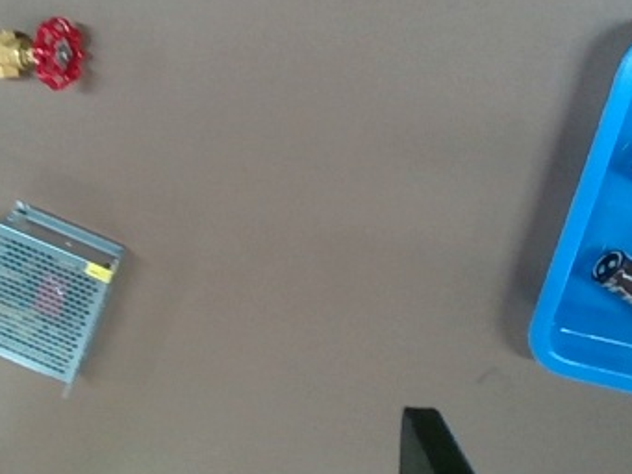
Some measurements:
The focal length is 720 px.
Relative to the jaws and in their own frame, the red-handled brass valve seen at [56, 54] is 11.6 centimeters to the left, 11.6 centimeters up and 35.6 centimeters forward.
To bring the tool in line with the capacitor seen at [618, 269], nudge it right.
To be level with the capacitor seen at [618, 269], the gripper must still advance 34.2 centimeters.
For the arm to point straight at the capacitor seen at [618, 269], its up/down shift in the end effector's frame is 3.5 centimeters down.
